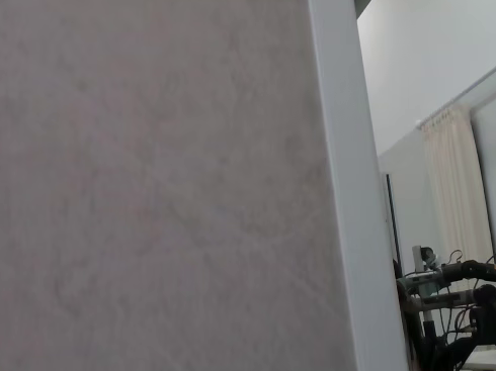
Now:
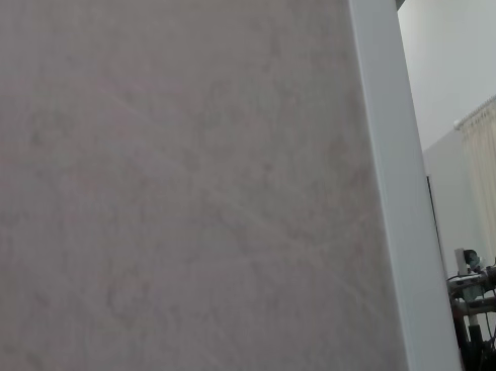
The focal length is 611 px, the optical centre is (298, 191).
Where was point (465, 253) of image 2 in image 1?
[421, 250]
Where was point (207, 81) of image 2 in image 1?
[162, 72]
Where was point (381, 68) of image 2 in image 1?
[337, 66]
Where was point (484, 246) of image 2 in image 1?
[442, 244]
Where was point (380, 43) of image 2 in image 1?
[337, 42]
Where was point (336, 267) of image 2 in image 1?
[288, 262]
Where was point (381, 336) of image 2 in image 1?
[330, 330]
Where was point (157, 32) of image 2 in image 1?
[112, 21]
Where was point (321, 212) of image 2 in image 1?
[274, 207]
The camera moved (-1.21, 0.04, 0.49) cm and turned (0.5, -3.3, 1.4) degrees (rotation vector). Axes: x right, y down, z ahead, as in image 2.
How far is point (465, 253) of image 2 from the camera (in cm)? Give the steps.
Match in image 1: (421, 250)
Lens distortion: small
Corrected for the turn = (421, 250) rotated by (-0.5, 3.3, -1.4) degrees = (460, 253)
Shift in x = 460 − 465 = -5 px, too small to triangulate
Estimated depth ≈ 194.8 cm
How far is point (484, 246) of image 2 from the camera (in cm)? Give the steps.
Match in image 1: (442, 244)
Lens distortion: small
Corrected for the turn = (442, 244) rotated by (-0.5, 3.3, -1.4) degrees = (481, 246)
Shift in x = 481 − 484 = -3 px, too small to triangulate
Estimated depth ≈ 276.7 cm
